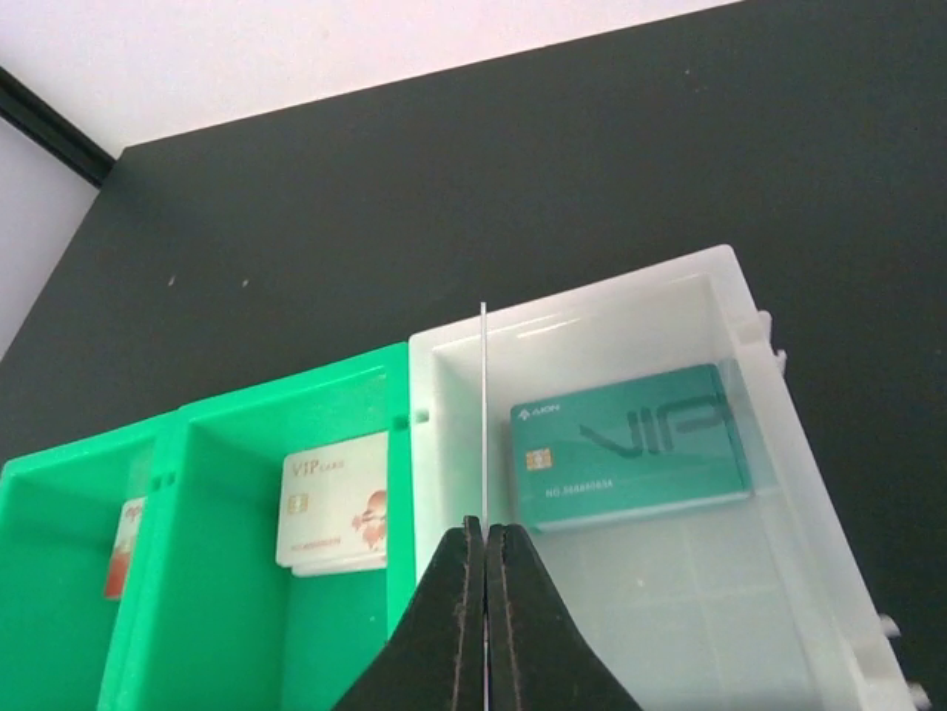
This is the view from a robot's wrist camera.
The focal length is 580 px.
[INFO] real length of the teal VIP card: 0.086 m
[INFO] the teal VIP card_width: 0.053 m
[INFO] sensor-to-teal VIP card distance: 0.227 m
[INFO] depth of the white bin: 0.210 m
